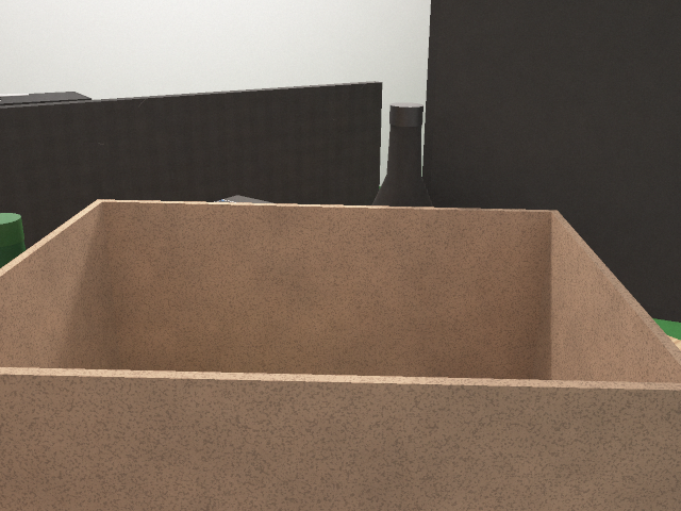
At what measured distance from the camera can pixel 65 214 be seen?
0.94m

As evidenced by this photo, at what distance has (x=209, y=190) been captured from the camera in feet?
3.50

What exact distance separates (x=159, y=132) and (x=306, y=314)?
478mm

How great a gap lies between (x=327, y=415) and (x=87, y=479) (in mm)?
125

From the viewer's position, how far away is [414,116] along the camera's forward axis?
0.61 m

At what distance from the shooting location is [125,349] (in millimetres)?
658

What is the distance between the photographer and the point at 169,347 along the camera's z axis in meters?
0.66

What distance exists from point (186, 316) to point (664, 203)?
1.464 feet

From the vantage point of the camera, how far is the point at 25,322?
1.570 feet

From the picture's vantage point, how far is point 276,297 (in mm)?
633

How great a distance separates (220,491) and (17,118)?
0.69 metres

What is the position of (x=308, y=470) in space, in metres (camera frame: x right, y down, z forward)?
(-0.016, 0.105, 0.342)

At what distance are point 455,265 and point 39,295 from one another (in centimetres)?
33.4

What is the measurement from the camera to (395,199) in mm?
628

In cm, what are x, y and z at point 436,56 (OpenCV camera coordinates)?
(9.1, -18.7, 65.4)

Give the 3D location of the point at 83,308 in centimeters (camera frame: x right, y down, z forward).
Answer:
(-20.8, 4.3, 57.5)

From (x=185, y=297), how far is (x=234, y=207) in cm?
9.9

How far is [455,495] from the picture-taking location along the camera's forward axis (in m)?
0.34
